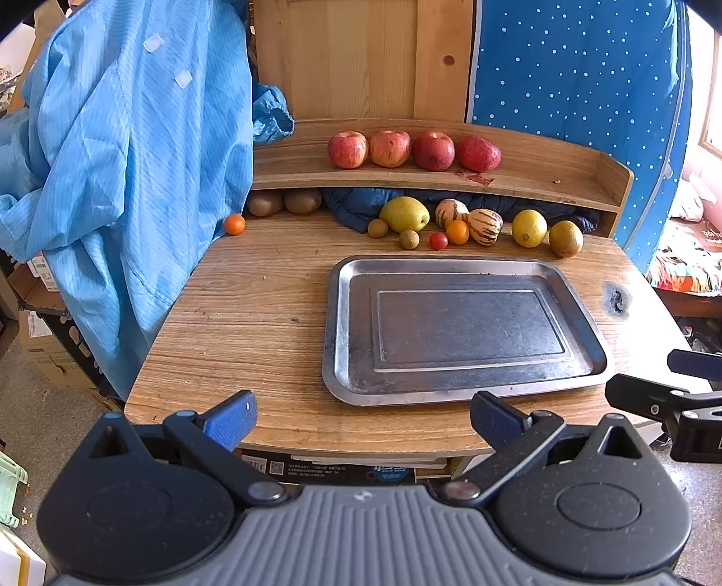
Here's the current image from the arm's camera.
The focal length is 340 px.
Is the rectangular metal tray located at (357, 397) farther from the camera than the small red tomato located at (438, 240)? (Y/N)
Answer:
N
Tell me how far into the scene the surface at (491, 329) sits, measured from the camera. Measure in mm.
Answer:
The depth is 330 millimeters.
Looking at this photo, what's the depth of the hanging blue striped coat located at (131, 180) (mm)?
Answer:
About 267 millimeters from the camera.
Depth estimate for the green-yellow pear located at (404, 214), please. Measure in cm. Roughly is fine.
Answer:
Close to 42 centimeters.
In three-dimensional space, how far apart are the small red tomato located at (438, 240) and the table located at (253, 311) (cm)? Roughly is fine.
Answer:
Roughly 25 centimeters.
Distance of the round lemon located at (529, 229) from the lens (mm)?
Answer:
About 407 millimeters from the camera.
